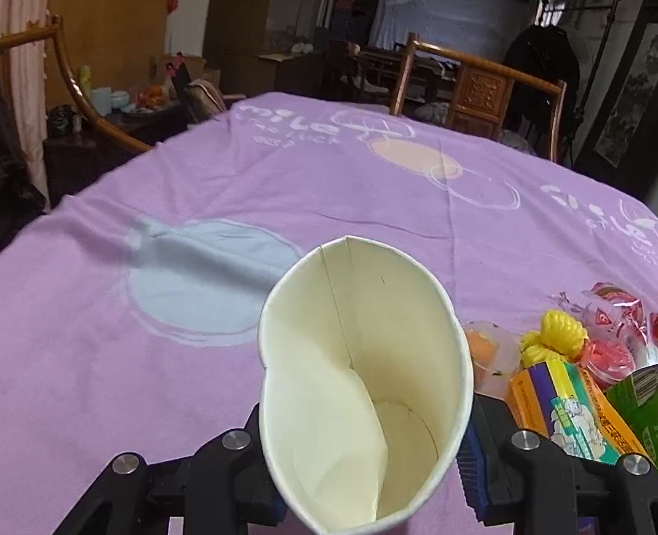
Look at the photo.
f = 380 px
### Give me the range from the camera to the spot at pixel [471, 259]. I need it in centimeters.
The spot at pixel [471, 259] sits about 34.2 centimeters away.

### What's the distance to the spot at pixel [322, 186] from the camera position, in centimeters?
Depth: 41.5 centimeters.

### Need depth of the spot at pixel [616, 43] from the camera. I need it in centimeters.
Depth: 167.2 centimeters.

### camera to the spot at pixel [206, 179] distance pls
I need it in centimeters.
Approximately 37.7 centimeters.

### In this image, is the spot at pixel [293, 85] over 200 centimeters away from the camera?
Yes.

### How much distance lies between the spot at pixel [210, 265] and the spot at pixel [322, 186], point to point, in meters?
That's roughly 0.194 meters.

